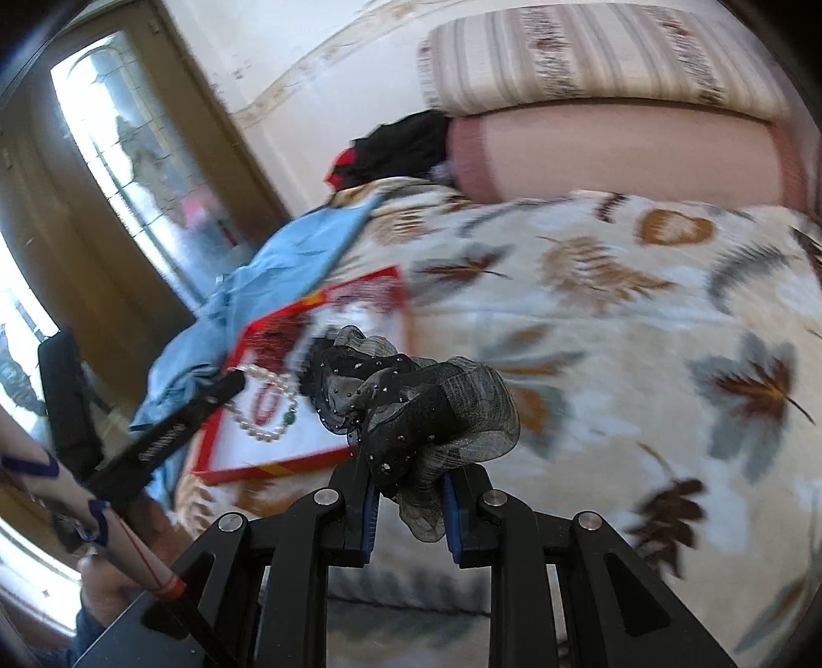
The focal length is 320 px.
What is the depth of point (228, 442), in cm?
33.0
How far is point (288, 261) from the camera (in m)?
0.68
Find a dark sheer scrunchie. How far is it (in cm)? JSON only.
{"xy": [421, 418], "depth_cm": 8.7}
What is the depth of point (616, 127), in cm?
34.1
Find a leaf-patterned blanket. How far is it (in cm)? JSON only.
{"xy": [652, 339], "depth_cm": 21.7}
